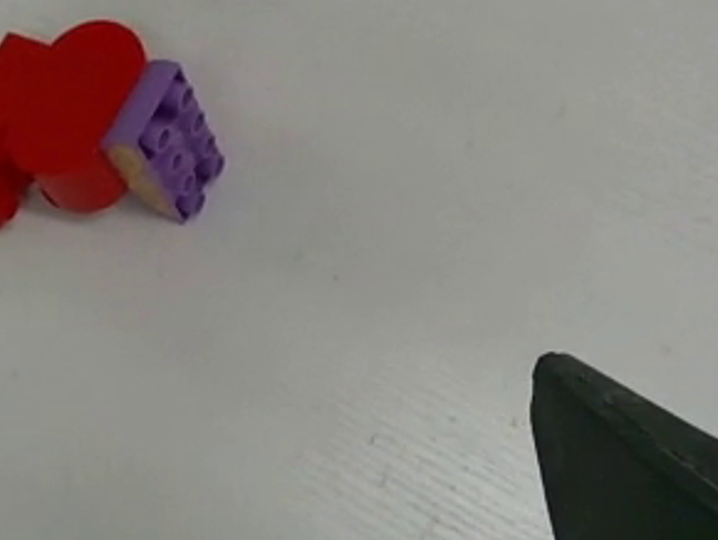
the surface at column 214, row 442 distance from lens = 33.8 centimeters
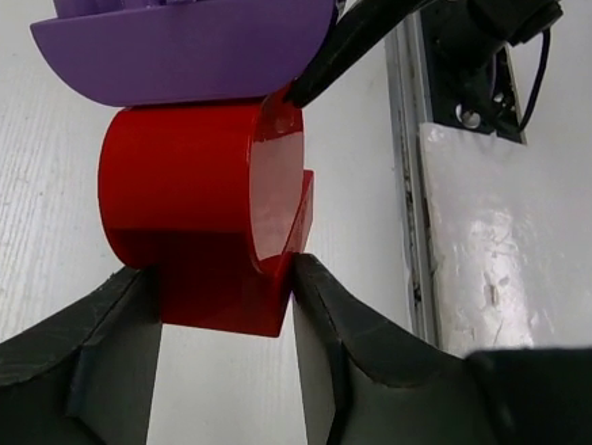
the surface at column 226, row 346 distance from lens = 39.7 centimeters
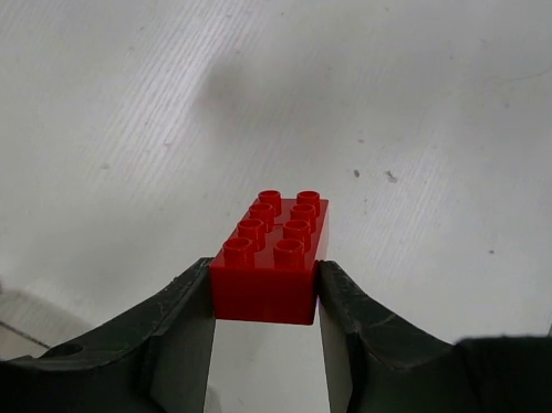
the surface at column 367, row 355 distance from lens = 6.8 centimeters
